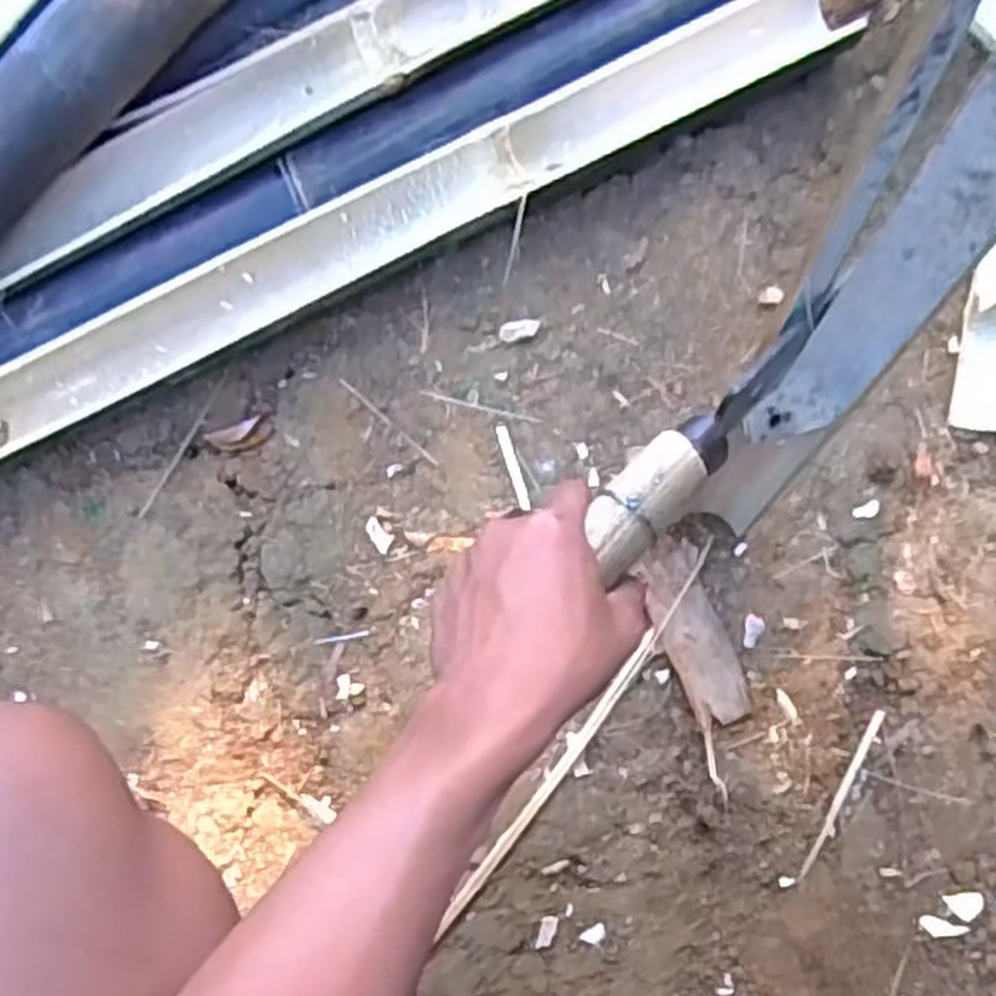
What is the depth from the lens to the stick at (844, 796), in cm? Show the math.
Edge pixels: (883, 709), (801, 881)
Real span across the line of sight ≈ 12.7 cm
Apparent span = √((883 − 801)² + (881 − 709)²) = 191 px
Focal length ≈ 950 px
Depth = focal length × real span / apparent span = 950 × 12.7 / 191 = 63.2 cm
